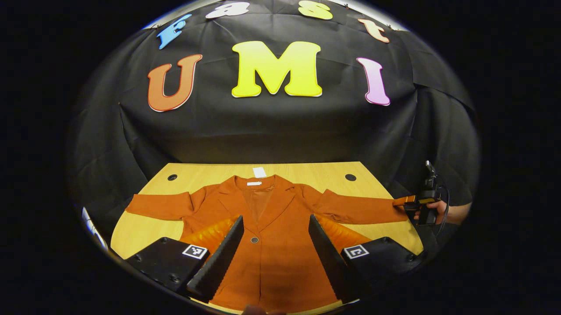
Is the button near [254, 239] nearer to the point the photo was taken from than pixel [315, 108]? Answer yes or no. Yes
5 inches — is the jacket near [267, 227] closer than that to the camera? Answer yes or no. No
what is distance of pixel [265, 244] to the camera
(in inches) 11.3 inches
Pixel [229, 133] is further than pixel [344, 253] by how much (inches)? 19.7 inches
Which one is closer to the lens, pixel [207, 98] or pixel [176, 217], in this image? Pixel [176, 217]
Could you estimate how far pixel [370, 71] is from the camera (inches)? 16.9 inches
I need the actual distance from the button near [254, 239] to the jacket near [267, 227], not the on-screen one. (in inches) 2.2 inches
